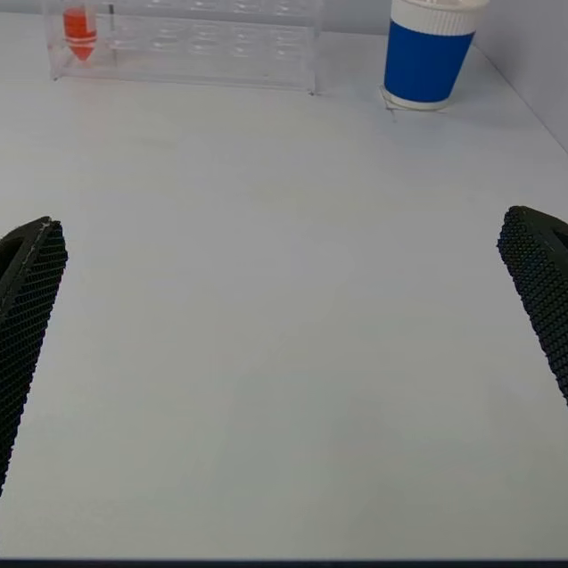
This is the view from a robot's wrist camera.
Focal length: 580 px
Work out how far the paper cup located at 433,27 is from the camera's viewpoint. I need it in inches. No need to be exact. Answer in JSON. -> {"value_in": 18}
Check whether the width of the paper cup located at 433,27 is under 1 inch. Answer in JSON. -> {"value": false}
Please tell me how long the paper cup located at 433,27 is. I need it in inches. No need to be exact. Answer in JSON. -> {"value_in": 3}
